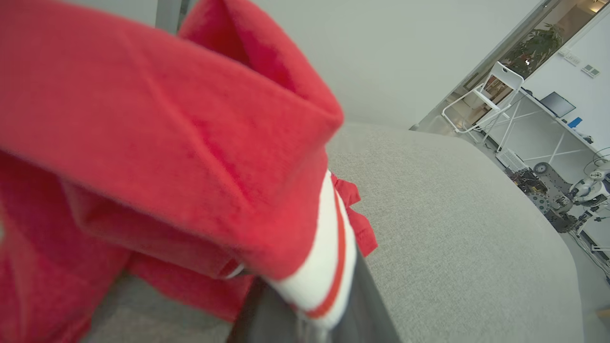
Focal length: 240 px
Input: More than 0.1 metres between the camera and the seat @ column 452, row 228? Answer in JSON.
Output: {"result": true}
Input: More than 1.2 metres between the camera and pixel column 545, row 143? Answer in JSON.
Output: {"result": true}
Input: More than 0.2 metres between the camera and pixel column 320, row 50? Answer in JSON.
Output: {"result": true}
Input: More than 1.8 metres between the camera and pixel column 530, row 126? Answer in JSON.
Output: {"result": true}
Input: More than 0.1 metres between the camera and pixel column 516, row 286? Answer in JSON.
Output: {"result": true}
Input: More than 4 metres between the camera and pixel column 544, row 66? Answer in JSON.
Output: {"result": false}
